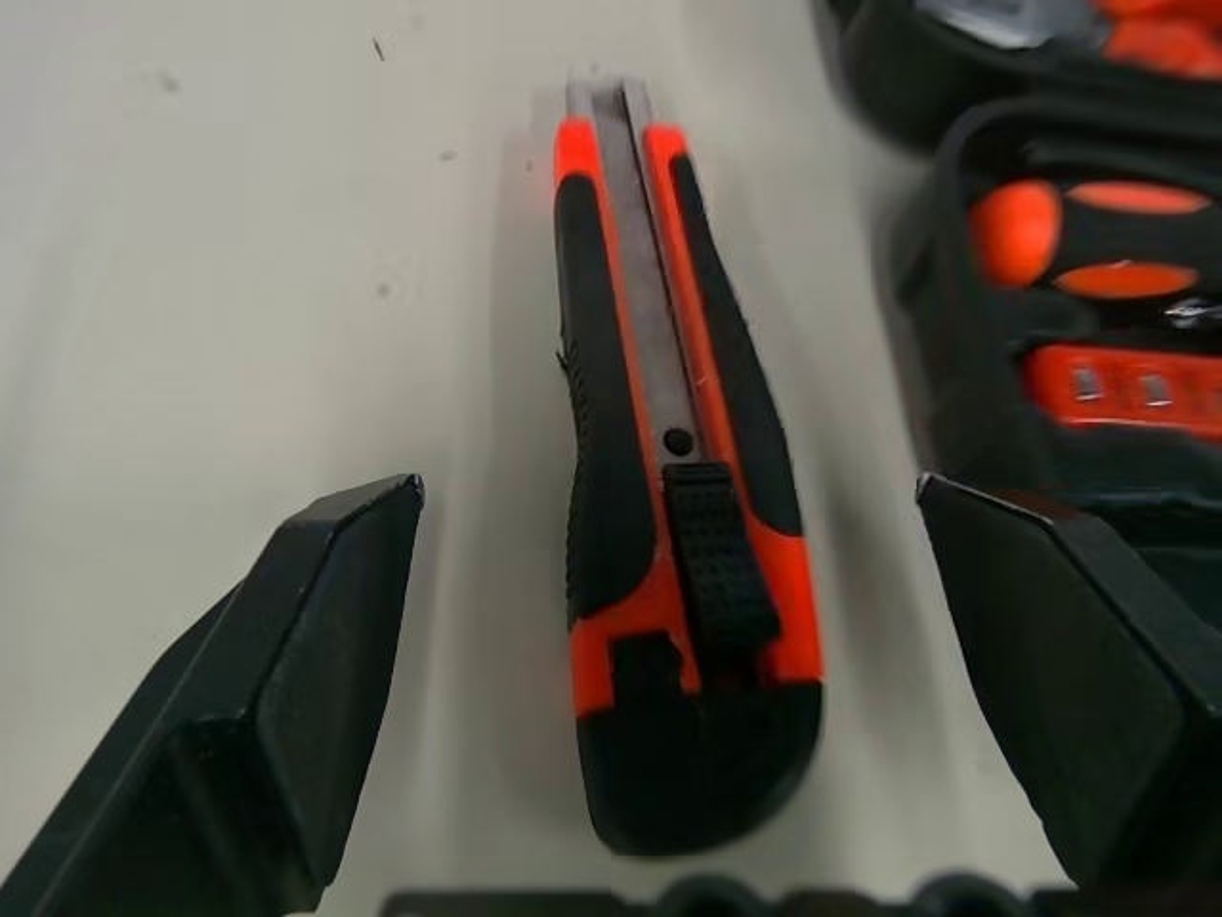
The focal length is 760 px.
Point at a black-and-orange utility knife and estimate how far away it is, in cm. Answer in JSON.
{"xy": [694, 625], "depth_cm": 10.5}
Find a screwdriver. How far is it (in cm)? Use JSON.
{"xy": [1096, 239], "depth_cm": 14.8}
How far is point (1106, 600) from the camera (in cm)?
6.6
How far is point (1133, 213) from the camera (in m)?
0.15
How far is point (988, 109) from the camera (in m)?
0.15
